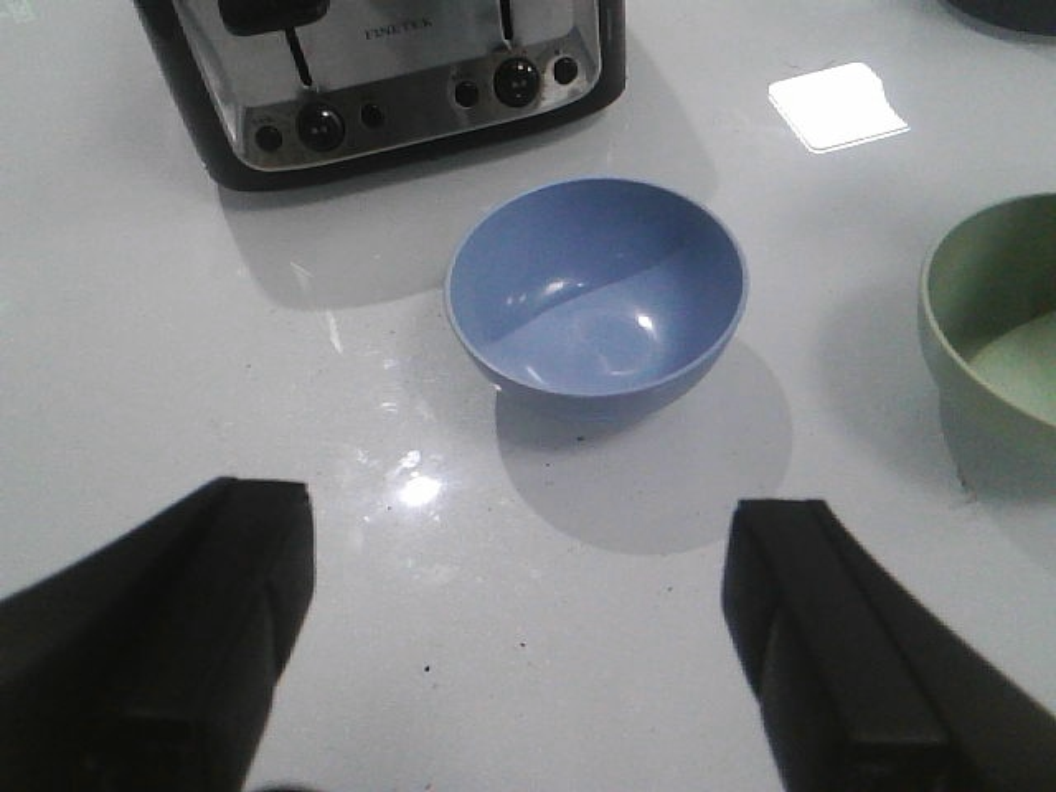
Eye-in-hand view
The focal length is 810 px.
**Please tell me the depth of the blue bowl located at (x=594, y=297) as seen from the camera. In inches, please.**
17 inches

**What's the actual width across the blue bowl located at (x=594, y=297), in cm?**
13 centimetres

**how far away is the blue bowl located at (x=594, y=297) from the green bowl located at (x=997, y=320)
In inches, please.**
7 inches

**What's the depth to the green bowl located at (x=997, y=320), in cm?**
38 centimetres

